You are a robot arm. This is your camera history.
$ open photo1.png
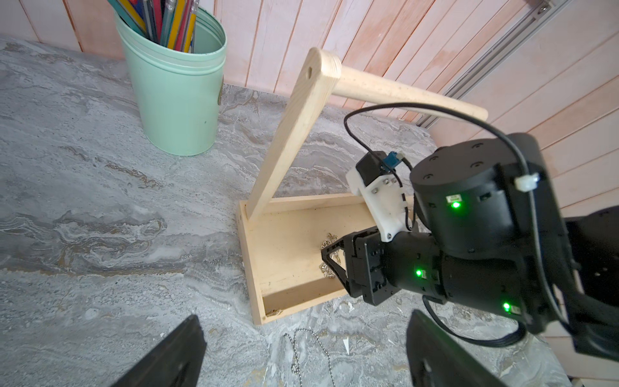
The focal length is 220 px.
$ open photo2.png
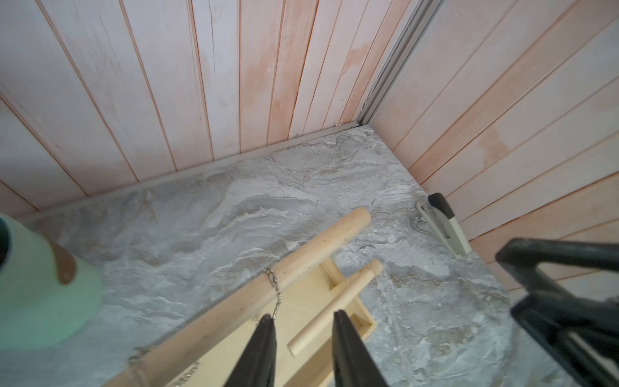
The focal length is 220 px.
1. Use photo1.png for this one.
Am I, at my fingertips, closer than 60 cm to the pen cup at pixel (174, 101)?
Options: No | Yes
Yes
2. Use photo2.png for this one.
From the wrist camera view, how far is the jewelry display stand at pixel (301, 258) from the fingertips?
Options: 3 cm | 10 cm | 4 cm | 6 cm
6 cm
